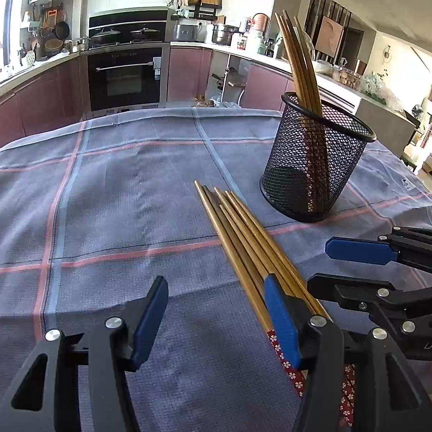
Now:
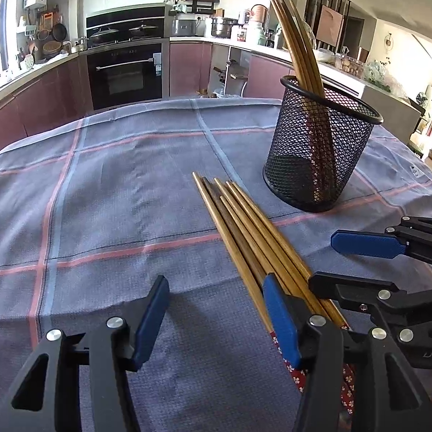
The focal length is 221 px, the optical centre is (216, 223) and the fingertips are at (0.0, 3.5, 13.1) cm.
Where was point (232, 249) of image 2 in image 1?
[231, 254]
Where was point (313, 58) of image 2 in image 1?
[312, 73]
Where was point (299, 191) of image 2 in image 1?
[294, 202]
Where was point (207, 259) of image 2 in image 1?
[208, 264]
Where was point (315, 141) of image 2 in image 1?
[311, 156]
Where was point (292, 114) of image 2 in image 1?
[291, 130]
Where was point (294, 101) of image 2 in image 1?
[294, 118]
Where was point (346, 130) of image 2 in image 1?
[340, 147]
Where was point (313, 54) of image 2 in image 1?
[312, 68]
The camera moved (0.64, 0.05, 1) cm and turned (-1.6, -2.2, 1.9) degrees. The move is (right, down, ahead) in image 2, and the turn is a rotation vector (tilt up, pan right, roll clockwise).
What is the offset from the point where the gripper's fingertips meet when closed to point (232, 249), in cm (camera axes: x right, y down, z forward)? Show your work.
In image 1: (231, 254)
Lens distortion: small
Corrected for the turn = (231, 254) rotated by (1.6, 2.2, -1.9) degrees = (240, 247)
Shift in x = 240 - 232 = 8 px, too small to triangulate
Depth ~ 14.4 cm
Right of the camera = (x - centre x) * depth / focal length = (232 - 216) * 14.4 / 221 = 1.0 cm
Down from the camera = (y - centre y) * depth / focal length = (249 - 223) * 14.4 / 221 = 1.7 cm
Offset = (right, down, depth) - fingertips = (1.0, 1.7, 14.4) - (0.0, 3.5, 13.1) = (1.0, -1.8, 1.3) cm
If I closed now, would that point be between the fingertips? no
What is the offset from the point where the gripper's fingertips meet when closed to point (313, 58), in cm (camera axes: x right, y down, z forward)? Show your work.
In image 1: (312, 73)
Lens distortion: too large to triangulate
Depth ~ 14.1 cm
Right of the camera ~ 8.7 cm
Down from the camera ~ -14.8 cm
Offset = (right, down, depth) - fingertips = (8.7, -14.8, 14.1) - (0.0, 3.5, 13.1) = (8.7, -18.3, 1.0) cm
If I closed now, would that point be between the fingertips? no
